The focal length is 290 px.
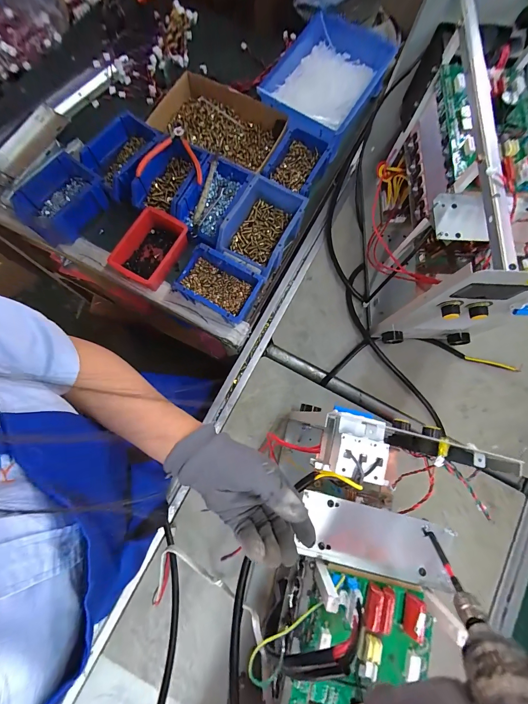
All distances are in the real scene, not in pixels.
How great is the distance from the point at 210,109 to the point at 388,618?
2.977ft

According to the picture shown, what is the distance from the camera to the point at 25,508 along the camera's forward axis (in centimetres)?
19.4

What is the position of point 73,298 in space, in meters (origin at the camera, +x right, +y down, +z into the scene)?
(-0.707, -0.196, 1.066)

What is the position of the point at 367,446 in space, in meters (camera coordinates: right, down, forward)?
(0.112, 0.103, 0.311)

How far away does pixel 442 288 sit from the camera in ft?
1.219

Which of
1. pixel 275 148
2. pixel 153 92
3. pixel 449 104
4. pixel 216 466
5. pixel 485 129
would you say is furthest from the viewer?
pixel 153 92

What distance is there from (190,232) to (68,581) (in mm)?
551

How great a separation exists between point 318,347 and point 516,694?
50.6cm

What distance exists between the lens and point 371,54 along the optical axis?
0.687 meters

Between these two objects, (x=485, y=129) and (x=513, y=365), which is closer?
(x=485, y=129)

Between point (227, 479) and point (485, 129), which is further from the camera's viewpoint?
point (485, 129)

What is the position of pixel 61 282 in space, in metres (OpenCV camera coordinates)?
(-0.717, -0.244, 1.019)

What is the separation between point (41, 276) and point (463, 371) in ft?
4.254

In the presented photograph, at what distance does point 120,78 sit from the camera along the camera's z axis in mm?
681

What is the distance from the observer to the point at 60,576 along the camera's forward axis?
0.208 m

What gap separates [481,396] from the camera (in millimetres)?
601

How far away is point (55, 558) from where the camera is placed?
0.669ft

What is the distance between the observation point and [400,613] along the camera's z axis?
0.980 feet

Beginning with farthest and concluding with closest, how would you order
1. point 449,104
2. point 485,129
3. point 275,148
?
point 275,148
point 449,104
point 485,129

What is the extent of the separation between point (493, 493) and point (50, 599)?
70.0 centimetres

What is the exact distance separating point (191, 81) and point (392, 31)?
37.30 inches

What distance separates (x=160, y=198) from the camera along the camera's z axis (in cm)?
59.7

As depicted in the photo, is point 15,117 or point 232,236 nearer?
point 232,236
